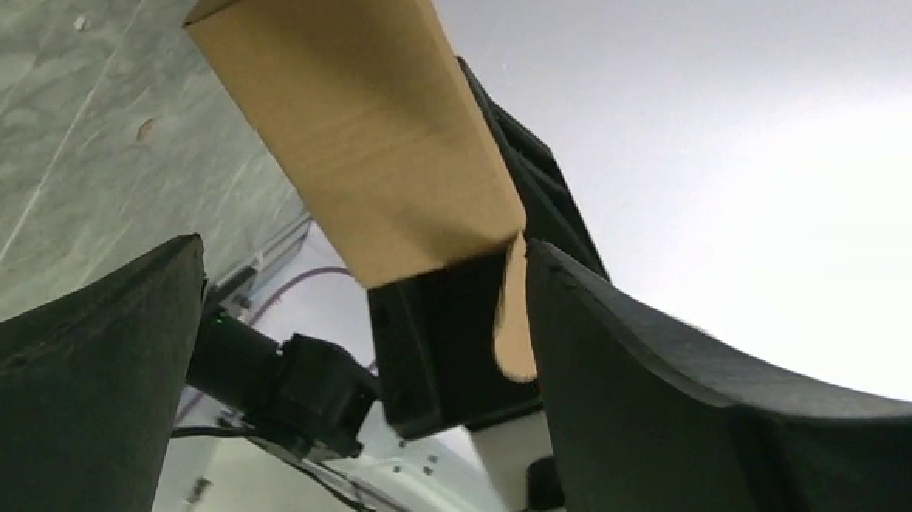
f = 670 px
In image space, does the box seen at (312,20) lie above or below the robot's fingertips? above
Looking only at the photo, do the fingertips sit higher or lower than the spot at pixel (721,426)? higher
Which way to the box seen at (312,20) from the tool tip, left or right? left
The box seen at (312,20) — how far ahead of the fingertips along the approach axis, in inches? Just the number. 1.6
